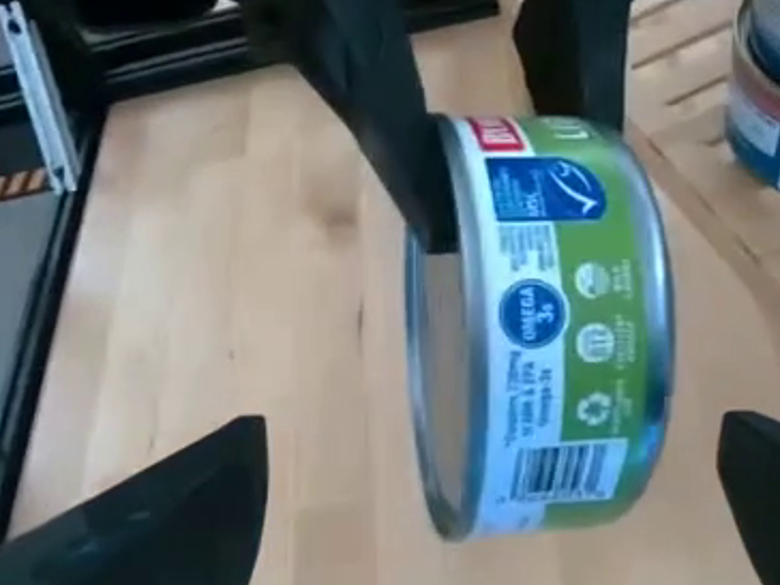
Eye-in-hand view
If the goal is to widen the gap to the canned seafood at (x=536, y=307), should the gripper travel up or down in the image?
down
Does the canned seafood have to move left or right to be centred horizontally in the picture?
left
